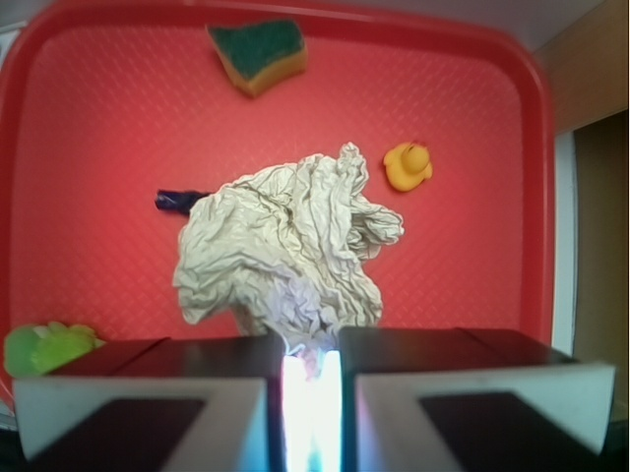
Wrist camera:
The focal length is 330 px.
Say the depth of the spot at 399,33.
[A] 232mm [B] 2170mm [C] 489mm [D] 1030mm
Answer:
[A]
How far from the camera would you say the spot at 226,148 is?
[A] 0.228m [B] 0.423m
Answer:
[A]
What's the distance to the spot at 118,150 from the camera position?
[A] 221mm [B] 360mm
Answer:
[A]
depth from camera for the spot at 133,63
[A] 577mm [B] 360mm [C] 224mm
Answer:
[C]
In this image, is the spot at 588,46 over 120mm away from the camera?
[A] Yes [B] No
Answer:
[A]
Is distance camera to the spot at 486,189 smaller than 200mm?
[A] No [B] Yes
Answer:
[A]
